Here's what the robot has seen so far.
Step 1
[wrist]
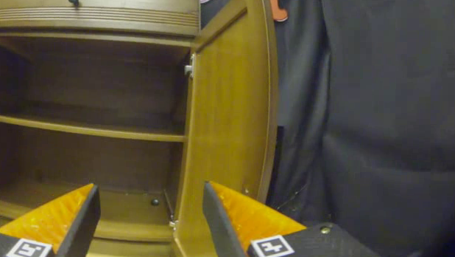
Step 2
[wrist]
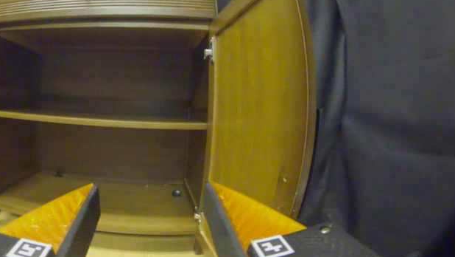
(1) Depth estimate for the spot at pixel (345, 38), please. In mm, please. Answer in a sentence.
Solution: The spot at pixel (345, 38) is at a depth of 942 millimetres.
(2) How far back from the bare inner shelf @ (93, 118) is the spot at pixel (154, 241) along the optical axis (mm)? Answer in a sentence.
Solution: From the viewpoint, the spot at pixel (154, 241) is farther than the bare inner shelf @ (93, 118) by approximately 134 millimetres.
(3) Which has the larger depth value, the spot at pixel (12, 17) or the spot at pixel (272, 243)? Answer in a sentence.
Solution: From the camera's viewpoint, the farther of the spot at pixel (12, 17) and the spot at pixel (272, 243) is the spot at pixel (12, 17).
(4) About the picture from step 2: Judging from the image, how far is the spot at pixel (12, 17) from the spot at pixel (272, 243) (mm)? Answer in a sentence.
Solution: The distance of the spot at pixel (12, 17) from the spot at pixel (272, 243) is about 562 millimetres.
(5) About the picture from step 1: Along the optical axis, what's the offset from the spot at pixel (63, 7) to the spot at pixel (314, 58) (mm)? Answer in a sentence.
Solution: Subtracting the depth of the spot at pixel (63, 7) from that of the spot at pixel (314, 58) gives 665 millimetres.
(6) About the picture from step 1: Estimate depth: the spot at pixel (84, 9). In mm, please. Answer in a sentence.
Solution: Along the camera's viewing axis, the spot at pixel (84, 9) is 355 millimetres out.
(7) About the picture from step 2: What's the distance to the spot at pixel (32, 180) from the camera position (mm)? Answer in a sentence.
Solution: The distance from the camera to the spot at pixel (32, 180) is 552 millimetres.
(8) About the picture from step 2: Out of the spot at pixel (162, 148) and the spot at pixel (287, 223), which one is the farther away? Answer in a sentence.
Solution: Comparing how far the spot at pixel (162, 148) and the spot at pixel (287, 223) are from the camera, the farther is the spot at pixel (162, 148).
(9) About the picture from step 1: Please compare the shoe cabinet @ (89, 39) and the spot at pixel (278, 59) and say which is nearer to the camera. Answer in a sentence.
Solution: Looking at the shoe cabinet @ (89, 39) and the spot at pixel (278, 59), the camera sits closer to the shoe cabinet @ (89, 39).
